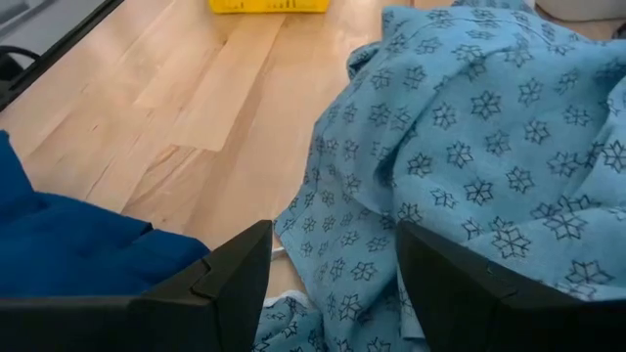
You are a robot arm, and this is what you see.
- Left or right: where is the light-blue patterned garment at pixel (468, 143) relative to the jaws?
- From what I can see, right.
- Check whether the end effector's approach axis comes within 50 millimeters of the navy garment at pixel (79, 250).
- nope
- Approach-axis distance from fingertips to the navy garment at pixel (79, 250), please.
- That'd be 3.3 centimeters.
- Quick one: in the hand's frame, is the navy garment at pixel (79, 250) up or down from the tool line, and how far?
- It's 2.8 centimeters down.
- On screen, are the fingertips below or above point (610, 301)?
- In the image, the fingertips are above point (610, 301).
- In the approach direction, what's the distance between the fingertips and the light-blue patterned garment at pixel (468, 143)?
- Approx. 1.0 centimeters.
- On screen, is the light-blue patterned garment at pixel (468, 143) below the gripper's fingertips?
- Nope.
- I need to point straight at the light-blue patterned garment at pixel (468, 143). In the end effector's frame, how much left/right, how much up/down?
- Go 4.3 centimeters right and 3.0 centimeters up.
